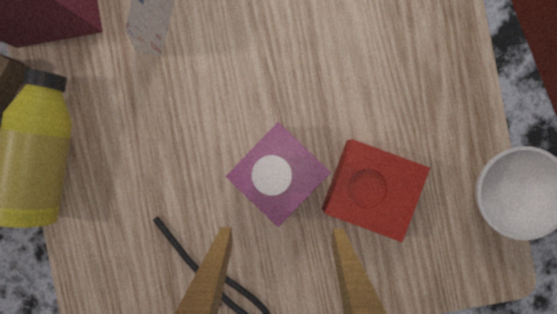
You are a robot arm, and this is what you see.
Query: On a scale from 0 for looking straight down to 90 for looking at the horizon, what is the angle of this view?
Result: 1°
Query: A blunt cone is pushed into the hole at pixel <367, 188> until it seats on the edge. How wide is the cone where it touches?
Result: 34 mm
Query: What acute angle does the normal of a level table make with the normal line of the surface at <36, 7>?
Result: 90°
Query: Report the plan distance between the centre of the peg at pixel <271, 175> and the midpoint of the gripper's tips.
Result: 13 mm
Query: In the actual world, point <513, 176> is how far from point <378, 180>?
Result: 130 mm
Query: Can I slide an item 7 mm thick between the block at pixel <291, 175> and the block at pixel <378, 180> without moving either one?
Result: yes
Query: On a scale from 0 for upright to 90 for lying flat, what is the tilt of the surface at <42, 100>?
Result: 46°
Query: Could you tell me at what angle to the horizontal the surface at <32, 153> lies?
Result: 36°
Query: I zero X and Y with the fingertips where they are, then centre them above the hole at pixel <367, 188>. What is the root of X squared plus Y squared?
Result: 71 mm
